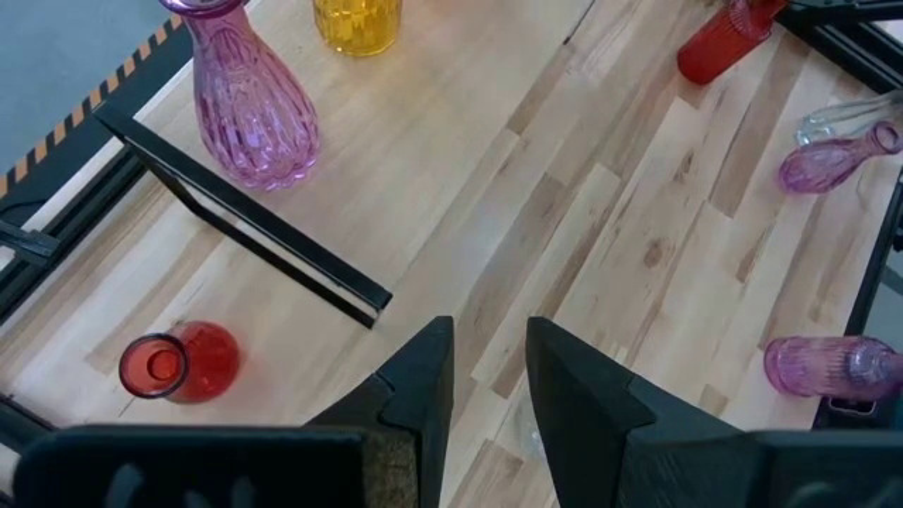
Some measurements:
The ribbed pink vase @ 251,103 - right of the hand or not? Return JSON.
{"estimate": false}
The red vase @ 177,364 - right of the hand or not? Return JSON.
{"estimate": false}
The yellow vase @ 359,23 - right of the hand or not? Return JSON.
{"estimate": false}
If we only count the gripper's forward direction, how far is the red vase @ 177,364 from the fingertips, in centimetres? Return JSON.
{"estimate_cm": 17.4}
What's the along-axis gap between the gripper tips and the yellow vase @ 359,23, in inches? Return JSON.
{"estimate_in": 9.5}
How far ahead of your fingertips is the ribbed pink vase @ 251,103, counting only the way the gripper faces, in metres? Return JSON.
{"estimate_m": 0.151}
